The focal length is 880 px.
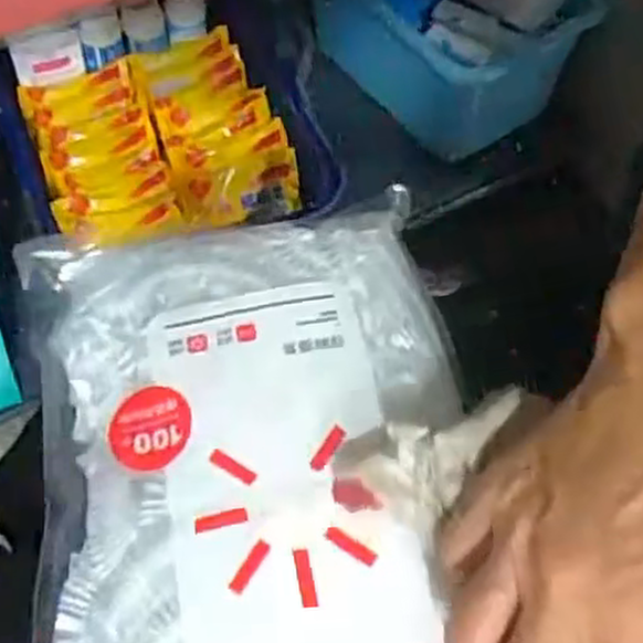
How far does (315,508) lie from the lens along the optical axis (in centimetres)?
33.0

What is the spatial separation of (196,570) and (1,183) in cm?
52.1

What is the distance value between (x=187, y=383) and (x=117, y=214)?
423mm

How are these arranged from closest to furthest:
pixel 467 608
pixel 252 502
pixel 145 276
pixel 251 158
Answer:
1. pixel 467 608
2. pixel 252 502
3. pixel 145 276
4. pixel 251 158

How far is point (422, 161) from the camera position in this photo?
841 mm

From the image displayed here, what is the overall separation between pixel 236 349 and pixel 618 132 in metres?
0.577

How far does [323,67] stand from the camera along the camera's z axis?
30.92 inches

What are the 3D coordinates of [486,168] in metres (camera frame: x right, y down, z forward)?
(0.160, -0.150, 0.846)

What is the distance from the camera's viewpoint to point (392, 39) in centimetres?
77.7

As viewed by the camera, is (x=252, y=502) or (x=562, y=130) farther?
(x=562, y=130)

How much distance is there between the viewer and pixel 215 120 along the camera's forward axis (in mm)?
800

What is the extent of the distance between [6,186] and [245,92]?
0.234 metres

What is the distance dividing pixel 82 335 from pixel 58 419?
0.036m

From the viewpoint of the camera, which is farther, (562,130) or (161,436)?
(562,130)

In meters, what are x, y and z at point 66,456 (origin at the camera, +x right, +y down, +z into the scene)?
(-0.103, 0.054, 0.361)

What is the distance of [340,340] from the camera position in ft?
1.205

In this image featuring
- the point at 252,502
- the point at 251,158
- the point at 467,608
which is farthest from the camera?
the point at 251,158

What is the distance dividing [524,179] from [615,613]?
0.627m

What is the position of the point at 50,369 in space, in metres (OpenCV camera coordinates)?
(-0.116, 0.020, 0.377)

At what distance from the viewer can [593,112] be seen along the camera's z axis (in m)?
0.809

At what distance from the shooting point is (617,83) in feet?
2.606

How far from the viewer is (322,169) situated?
829 mm

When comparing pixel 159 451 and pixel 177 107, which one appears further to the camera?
pixel 177 107
